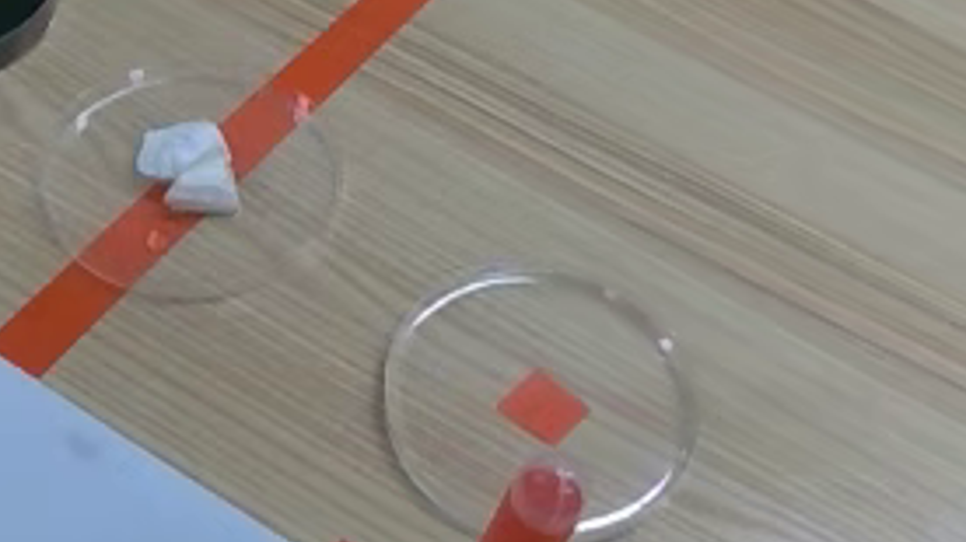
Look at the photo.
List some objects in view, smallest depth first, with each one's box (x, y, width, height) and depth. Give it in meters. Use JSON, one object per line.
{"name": "white crumpled tissue", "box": [136, 122, 102, 95], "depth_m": 0.420}
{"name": "clear petri dish", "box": [38, 70, 305, 231], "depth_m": 0.422}

